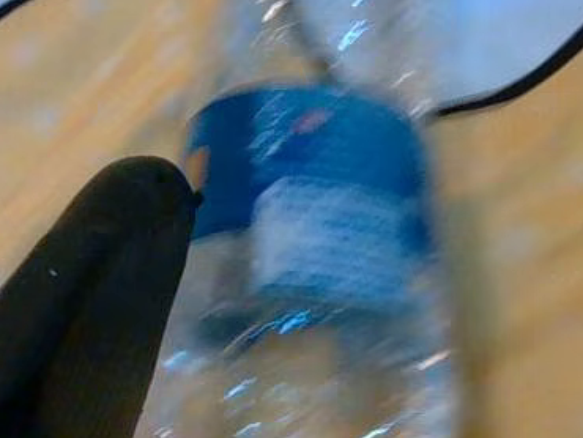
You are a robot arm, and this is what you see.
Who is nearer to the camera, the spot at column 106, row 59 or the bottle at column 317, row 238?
The bottle at column 317, row 238.

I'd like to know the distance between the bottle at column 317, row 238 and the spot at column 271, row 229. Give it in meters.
About 0.009 meters.

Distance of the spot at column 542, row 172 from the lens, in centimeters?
About 16.6 centimeters.

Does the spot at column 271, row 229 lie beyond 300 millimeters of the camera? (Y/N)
N.

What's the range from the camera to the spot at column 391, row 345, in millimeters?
About 128 millimeters.

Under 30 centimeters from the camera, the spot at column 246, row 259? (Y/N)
Y.

